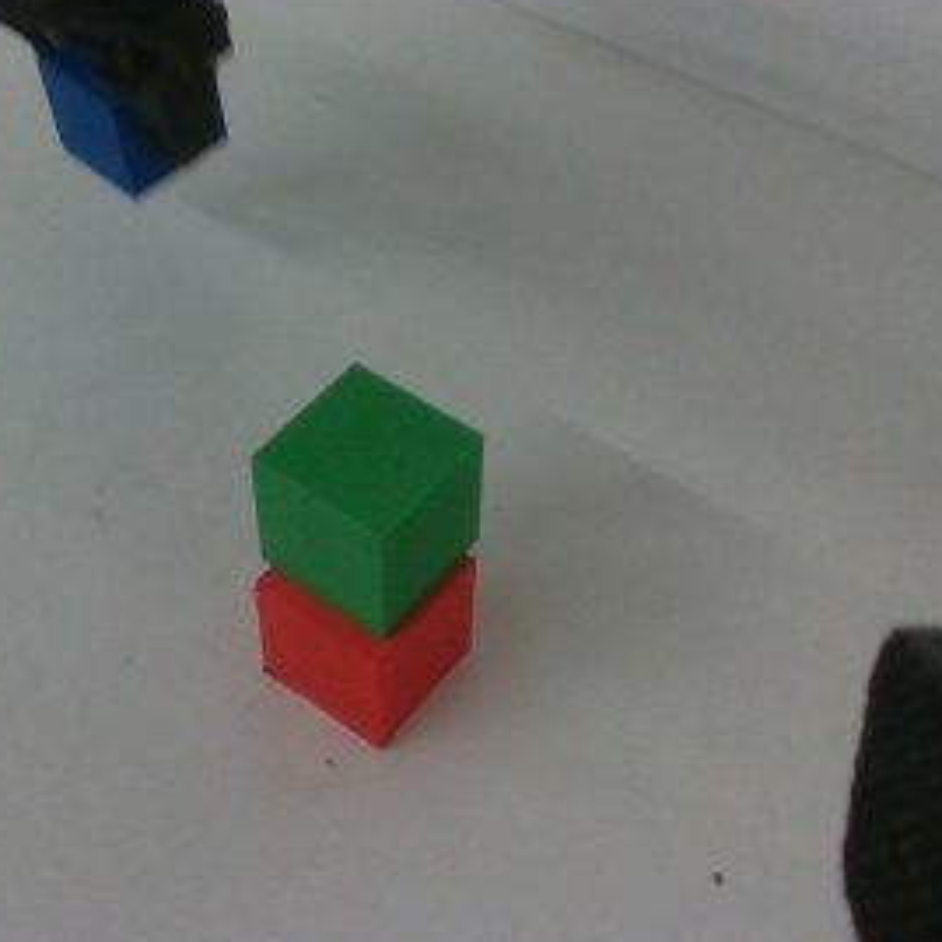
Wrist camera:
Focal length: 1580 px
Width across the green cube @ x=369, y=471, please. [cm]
Approximately 6.8 cm.

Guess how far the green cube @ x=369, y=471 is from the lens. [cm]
Approximately 45.4 cm.

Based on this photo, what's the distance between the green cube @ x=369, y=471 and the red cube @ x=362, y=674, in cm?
Approximately 7.4 cm.

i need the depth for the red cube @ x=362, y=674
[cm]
Approximately 48.8 cm.

